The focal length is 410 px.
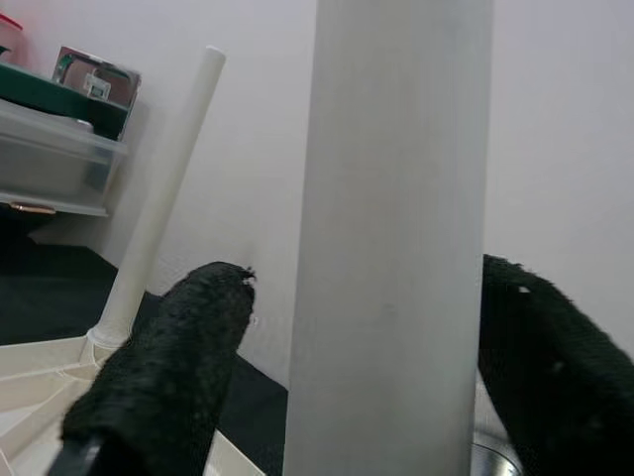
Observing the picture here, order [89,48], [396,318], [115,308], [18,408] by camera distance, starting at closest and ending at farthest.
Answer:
[396,318]
[18,408]
[115,308]
[89,48]

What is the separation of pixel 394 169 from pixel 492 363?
44 mm

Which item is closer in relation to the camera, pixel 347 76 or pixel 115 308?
pixel 347 76

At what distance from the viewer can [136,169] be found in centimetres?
77.5

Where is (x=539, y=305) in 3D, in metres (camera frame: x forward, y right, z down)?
(0.072, 0.039, 0.012)

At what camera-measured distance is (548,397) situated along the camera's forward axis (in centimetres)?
6.7

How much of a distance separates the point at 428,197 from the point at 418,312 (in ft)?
0.066

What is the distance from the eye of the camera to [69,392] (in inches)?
14.88

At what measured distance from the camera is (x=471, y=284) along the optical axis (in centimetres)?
7.5

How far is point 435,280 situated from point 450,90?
0.034 m

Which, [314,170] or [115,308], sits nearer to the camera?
[314,170]

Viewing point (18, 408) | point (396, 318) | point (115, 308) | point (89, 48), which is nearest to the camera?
point (396, 318)

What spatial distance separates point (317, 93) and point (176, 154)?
1.394 ft

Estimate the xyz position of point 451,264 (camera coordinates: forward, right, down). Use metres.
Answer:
(0.073, 0.024, 0.005)

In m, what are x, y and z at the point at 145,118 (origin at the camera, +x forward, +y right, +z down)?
(0.772, -0.334, -0.231)

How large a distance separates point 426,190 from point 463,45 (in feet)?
0.090

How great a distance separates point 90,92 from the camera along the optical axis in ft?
2.566

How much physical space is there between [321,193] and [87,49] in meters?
0.972

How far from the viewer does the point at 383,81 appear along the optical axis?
71 millimetres

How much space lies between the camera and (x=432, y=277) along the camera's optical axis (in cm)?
7.1

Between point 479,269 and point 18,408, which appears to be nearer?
point 479,269

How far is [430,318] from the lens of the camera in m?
0.071

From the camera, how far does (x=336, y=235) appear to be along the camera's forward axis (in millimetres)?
74
